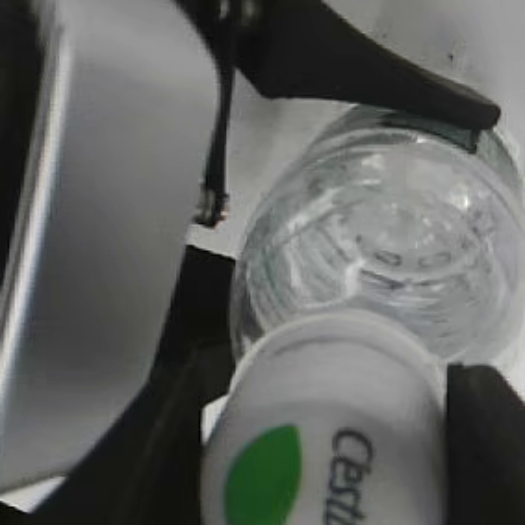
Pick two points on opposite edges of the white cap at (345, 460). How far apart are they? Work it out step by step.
Real size ≈ 2.9 cm
Edge pixels: (204, 460), (442, 460)
Size in the image = 442 - 204 = 238 px
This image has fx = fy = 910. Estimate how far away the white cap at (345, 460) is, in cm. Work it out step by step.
Depth = focal length * real size / size in the image = 910 * 2.9 / 238 = 11.1 cm
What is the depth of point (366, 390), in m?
0.110
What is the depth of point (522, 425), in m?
0.099
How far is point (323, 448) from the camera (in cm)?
10.6
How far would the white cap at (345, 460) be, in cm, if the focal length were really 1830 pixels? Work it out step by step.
Depth = focal length * real size / size in the image = 1830 * 2.9 / 238 = 22.3 cm
